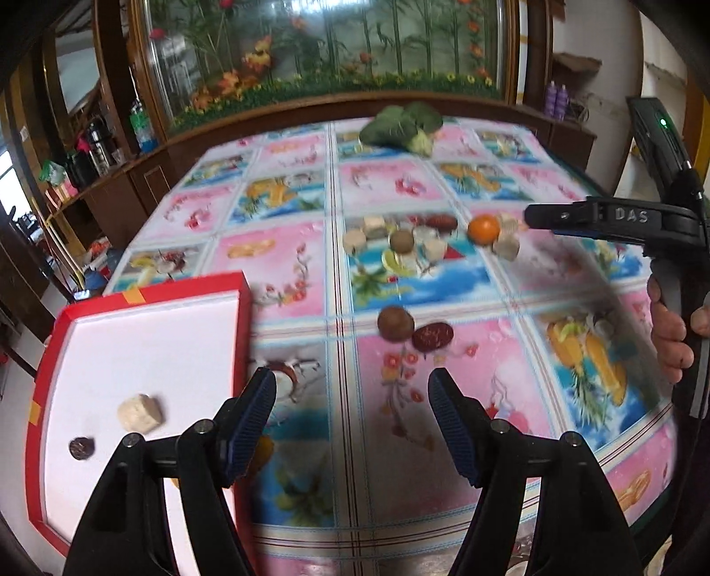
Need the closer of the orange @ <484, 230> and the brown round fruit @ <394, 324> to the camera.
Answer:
The brown round fruit
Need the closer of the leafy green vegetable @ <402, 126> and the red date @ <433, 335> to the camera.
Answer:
The red date
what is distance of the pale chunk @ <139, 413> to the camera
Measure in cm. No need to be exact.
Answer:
Around 13 centimetres
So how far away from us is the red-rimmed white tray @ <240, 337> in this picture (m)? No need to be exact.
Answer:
Around 0.18 metres
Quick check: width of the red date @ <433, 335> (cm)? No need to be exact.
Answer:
Around 2 centimetres
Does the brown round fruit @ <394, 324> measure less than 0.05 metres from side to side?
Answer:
Yes
